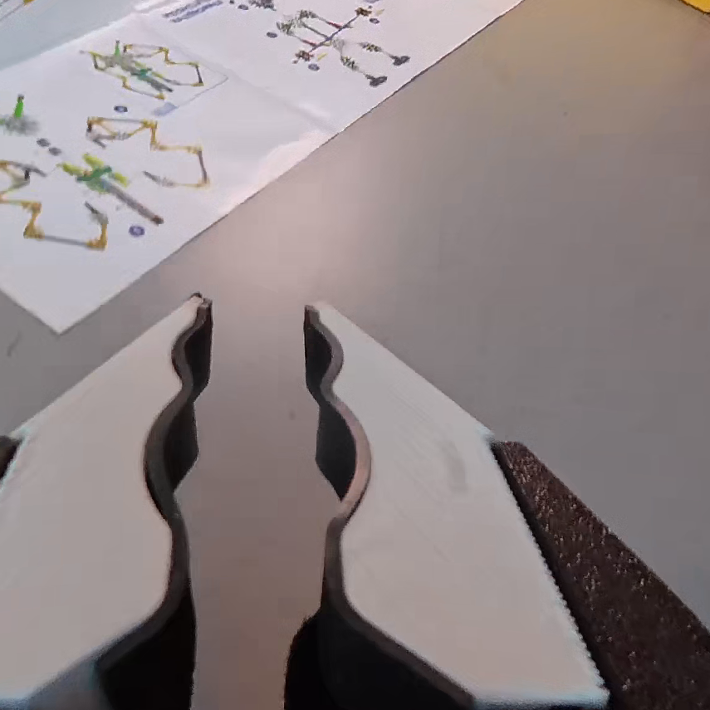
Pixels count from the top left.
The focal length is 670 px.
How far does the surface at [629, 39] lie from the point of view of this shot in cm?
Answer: 49.8 centimetres
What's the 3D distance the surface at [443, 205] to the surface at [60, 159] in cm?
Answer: 18.3 centimetres
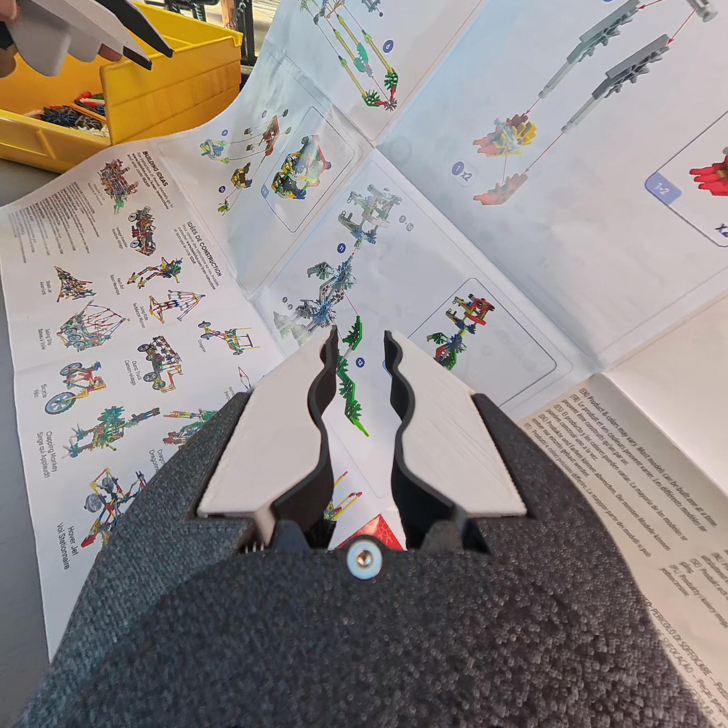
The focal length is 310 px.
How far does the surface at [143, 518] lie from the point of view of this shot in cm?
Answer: 6.2 centimetres
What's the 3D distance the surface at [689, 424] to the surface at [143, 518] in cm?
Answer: 19.8 centimetres
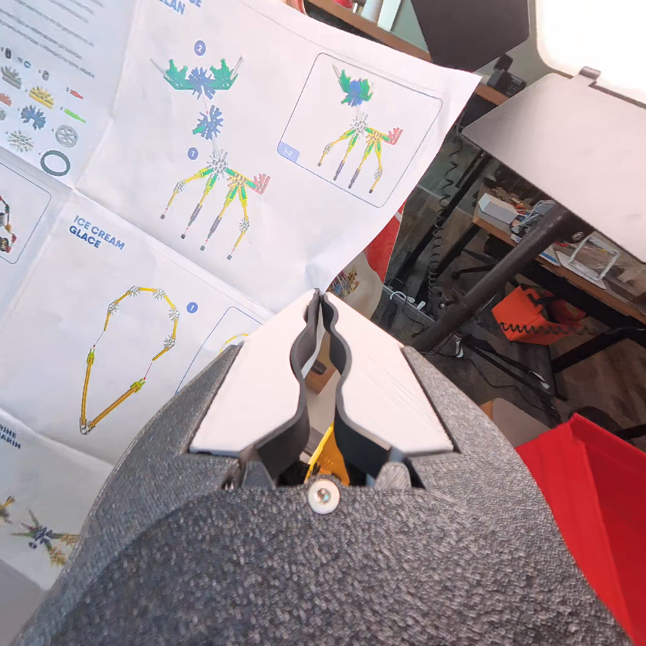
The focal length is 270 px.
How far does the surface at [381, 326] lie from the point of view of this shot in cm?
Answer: 155.6 centimetres
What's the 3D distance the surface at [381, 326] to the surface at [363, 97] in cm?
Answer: 146.8 centimetres
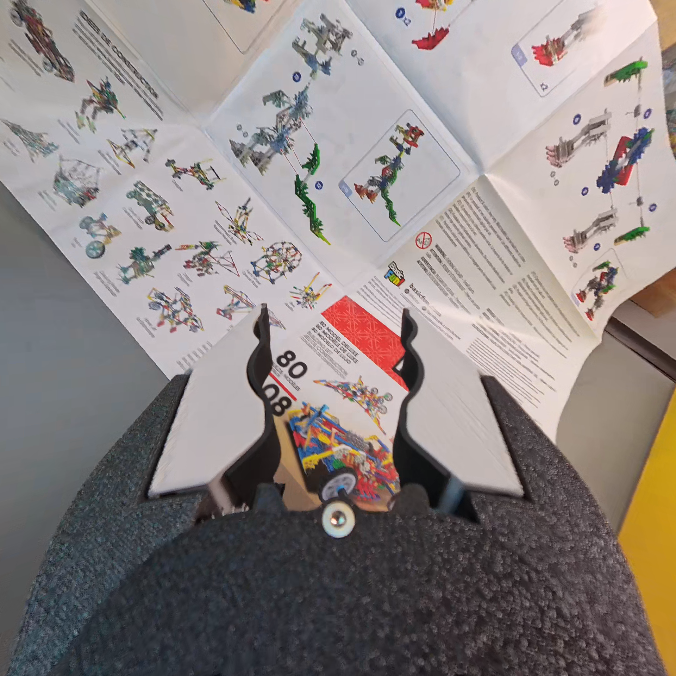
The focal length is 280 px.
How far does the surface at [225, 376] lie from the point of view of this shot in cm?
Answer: 9.0 centimetres
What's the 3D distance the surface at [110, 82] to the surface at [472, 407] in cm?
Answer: 42.2 centimetres
